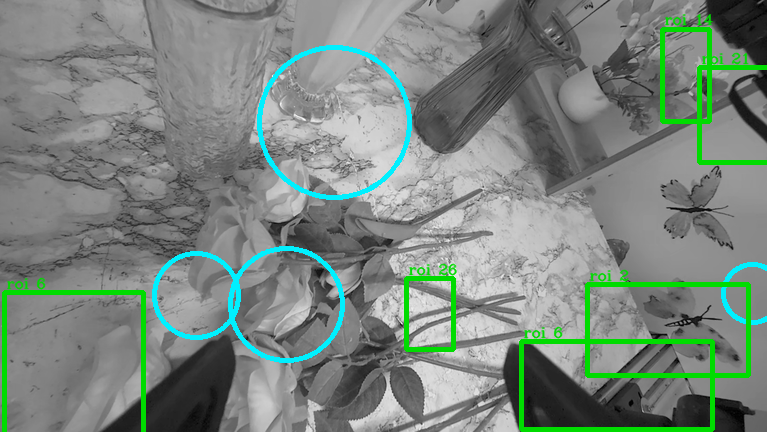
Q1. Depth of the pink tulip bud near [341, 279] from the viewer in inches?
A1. 10.0in.

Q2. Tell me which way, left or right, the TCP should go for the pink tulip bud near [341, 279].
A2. Left.

